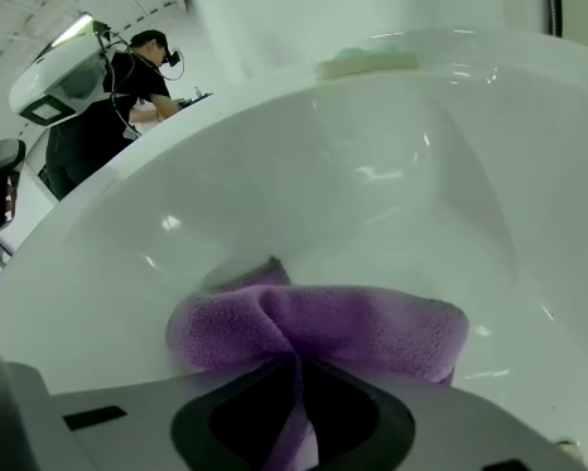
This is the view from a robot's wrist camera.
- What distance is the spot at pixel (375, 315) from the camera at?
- 0.098 meters
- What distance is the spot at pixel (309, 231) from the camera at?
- 0.155 meters
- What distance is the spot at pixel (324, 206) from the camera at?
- 0.151 meters
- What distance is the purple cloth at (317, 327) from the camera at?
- 0.101 meters
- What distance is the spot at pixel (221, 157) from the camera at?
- 0.123 meters
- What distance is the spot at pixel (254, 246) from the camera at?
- 0.150 meters
